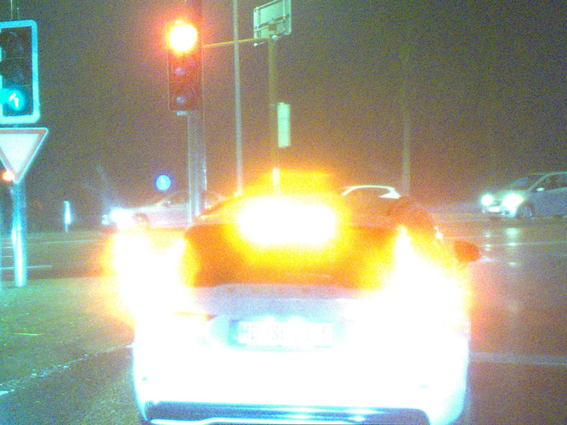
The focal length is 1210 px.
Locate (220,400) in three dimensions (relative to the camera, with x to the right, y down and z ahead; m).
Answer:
(-0.31, 0.92, 5.97)

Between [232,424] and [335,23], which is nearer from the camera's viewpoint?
[232,424]

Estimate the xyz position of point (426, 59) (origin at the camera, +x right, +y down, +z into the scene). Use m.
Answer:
(6.00, -6.41, 51.02)

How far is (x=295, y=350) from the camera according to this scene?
597 cm

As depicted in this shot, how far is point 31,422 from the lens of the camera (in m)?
7.76

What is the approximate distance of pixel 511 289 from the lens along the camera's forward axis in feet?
53.6

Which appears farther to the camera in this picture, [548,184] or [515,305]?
[548,184]

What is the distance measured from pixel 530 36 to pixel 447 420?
204 ft

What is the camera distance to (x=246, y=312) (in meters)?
5.99

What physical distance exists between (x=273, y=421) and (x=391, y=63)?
45874 mm

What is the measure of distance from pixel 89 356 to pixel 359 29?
4357 cm

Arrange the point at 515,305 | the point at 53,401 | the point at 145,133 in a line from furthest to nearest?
the point at 145,133 → the point at 515,305 → the point at 53,401

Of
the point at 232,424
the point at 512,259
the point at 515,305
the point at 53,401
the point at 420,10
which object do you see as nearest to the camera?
the point at 232,424

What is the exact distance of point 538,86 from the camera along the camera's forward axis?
64582mm

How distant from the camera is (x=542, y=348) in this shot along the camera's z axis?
11.2 m

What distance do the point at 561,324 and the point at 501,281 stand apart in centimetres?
472

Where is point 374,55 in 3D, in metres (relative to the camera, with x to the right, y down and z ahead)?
(3.79, -6.53, 50.87)

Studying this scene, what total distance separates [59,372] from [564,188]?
3081 centimetres

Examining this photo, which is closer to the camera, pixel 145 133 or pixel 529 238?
pixel 529 238

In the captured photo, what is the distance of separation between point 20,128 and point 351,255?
10924 mm

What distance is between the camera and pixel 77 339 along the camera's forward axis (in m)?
11.0

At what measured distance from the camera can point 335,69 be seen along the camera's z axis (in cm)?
6417

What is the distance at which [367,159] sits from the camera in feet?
209
